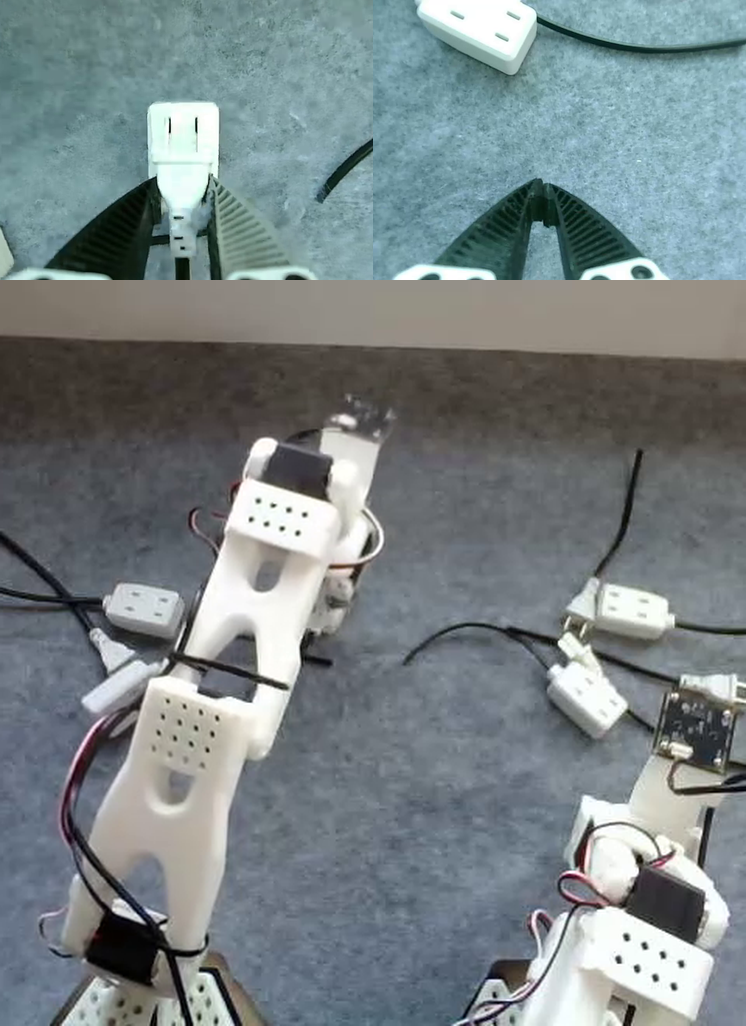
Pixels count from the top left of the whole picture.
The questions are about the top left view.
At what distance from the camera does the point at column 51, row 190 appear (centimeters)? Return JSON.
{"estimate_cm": 13.0}
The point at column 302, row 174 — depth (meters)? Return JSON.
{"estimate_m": 0.125}
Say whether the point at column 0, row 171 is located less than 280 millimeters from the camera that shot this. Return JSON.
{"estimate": true}
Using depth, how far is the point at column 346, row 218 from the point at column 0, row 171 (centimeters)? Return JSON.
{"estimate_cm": 15.1}
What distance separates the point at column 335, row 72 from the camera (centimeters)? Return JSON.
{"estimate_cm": 11.0}
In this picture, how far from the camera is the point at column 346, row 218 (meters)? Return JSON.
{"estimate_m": 0.133}
